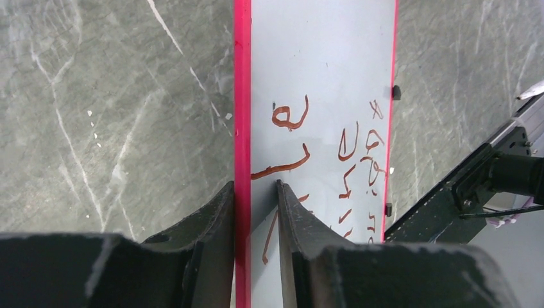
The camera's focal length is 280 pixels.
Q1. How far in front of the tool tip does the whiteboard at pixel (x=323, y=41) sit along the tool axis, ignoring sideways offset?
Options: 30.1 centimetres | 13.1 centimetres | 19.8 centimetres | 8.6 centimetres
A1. 8.6 centimetres

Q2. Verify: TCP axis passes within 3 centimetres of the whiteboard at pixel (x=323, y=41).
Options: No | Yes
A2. No

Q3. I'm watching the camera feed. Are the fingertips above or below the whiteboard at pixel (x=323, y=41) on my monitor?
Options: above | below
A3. below

